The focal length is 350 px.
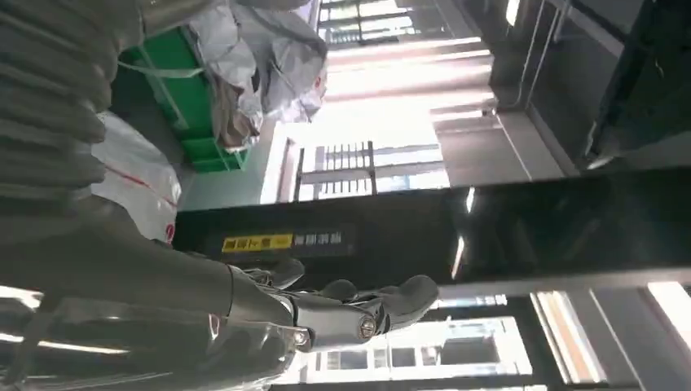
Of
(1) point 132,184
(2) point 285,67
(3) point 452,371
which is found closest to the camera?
(1) point 132,184

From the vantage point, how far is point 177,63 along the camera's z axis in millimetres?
532

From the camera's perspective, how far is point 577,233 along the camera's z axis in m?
0.417

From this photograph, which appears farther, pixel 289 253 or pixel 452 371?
pixel 452 371

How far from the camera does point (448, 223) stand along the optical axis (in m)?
0.447

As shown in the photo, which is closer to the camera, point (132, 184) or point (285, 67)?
point (132, 184)

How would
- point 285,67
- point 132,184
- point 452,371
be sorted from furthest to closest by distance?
point 452,371, point 285,67, point 132,184

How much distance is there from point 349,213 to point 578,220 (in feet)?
0.926

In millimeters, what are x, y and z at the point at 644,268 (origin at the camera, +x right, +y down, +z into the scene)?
(328, 78, 384)

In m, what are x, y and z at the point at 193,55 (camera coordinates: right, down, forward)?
(-0.229, -0.214, 0.526)

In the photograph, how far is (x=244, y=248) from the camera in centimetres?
46.3

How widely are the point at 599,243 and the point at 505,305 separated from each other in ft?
10.012

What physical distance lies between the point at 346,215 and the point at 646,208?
0.368 m

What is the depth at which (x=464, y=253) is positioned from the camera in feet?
1.380

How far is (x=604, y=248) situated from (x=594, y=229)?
2.5 centimetres

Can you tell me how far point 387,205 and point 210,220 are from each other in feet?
0.818

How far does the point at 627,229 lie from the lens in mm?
412

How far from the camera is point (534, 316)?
9.695 ft

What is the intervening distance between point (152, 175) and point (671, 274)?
0.611 m

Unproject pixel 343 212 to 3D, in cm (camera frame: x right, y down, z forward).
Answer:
(-0.3, 1.9, 47.8)

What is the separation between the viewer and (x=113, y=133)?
15.07 inches

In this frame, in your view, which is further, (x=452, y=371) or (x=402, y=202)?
(x=452, y=371)

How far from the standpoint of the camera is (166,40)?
0.510 meters
